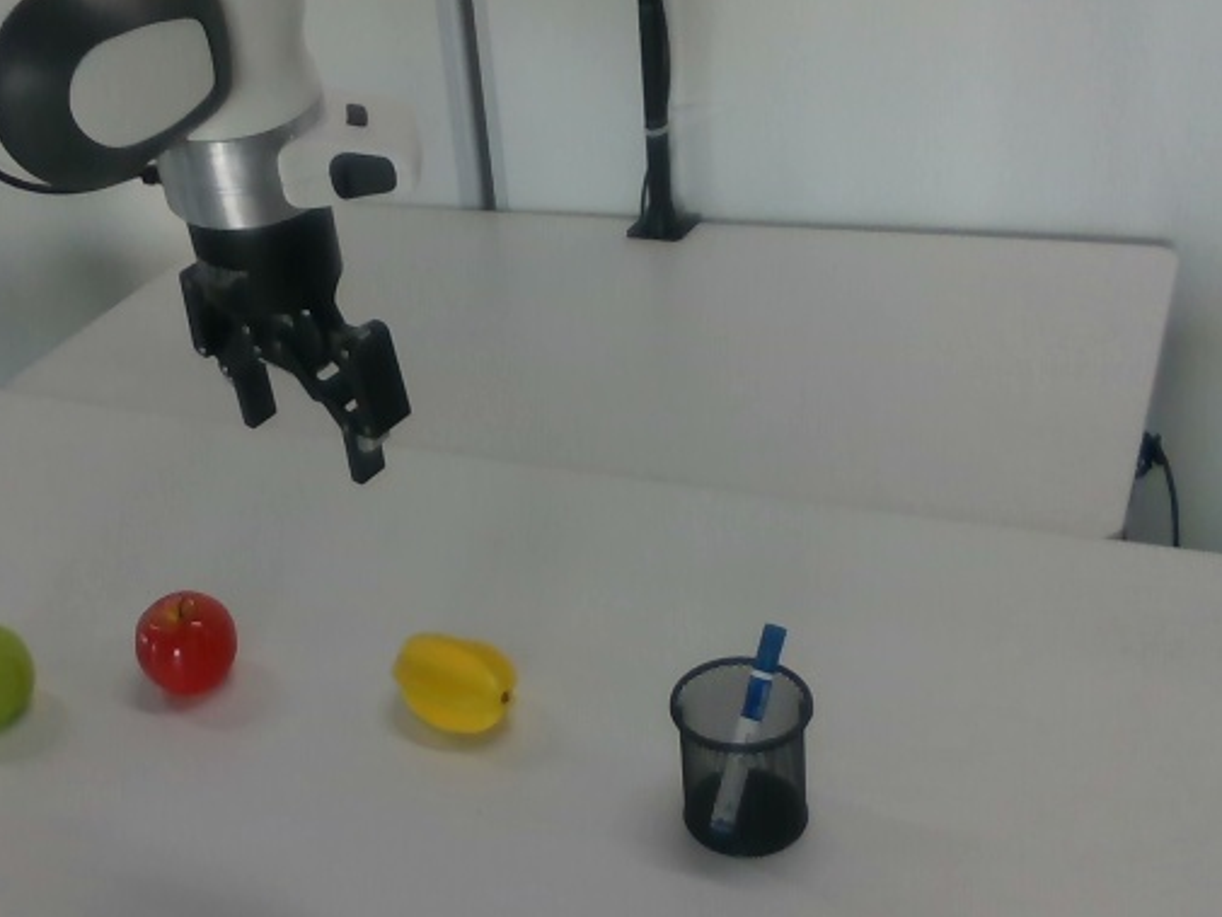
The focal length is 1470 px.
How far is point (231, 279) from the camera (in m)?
0.745
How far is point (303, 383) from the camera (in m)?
0.793
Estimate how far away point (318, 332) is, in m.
0.769
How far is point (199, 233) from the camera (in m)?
0.742
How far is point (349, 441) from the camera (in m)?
0.807
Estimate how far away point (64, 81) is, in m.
0.591
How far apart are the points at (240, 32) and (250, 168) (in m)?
0.065
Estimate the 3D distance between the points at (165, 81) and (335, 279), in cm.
17.2
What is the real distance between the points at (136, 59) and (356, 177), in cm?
13.8
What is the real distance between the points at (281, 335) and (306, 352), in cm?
1.6
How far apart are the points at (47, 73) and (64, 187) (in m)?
0.056
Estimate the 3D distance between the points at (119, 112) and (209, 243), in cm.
12.9
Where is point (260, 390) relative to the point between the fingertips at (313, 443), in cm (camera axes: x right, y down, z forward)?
-3.3, -3.2, 1.2
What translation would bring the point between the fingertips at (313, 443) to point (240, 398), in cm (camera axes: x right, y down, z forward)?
-4.3, -2.7, 0.4
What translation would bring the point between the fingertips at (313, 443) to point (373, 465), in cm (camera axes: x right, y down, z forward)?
3.8, 1.5, -4.2
